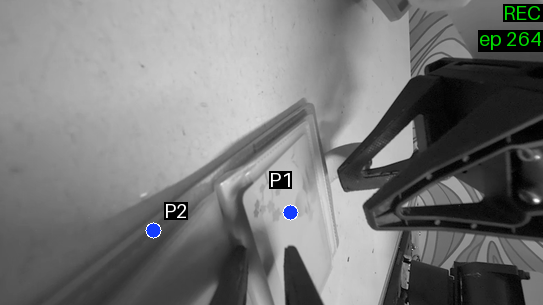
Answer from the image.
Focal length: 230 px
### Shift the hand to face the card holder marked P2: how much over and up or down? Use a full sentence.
Relative to where the gripper currently aims, the card holder marked P2 lies 34 millimeters to the left and 31 millimeters up.

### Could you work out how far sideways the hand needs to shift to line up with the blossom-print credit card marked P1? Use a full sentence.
I need to move sideways to line up with the blossom-print credit card marked P1, and the move is 14 millimeters to the right.

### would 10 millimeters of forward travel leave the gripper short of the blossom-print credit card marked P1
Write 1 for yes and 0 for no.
1

